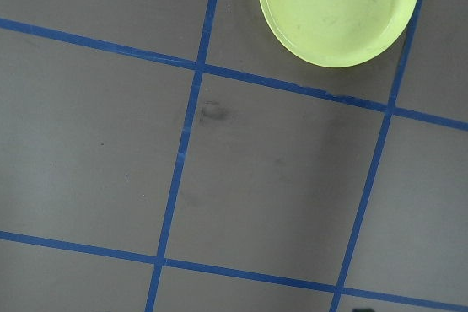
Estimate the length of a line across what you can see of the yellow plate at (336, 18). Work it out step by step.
Physical span: about 16.3 cm
Edge pixels: (266, 19), (408, 19)
Apparent span = 408 - 266 = 142 px
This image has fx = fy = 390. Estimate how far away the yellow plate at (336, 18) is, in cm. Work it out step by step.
Depth = focal length * physical span / apparent span = 390 * 16.3 / 142 = 44.8 cm
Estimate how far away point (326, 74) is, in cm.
46.1
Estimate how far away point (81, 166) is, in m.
0.455
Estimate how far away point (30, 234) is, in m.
0.464
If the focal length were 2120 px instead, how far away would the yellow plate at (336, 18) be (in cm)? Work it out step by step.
Depth = focal length * physical span / apparent span = 2120 * 16.3 / 142 = 243.4 cm
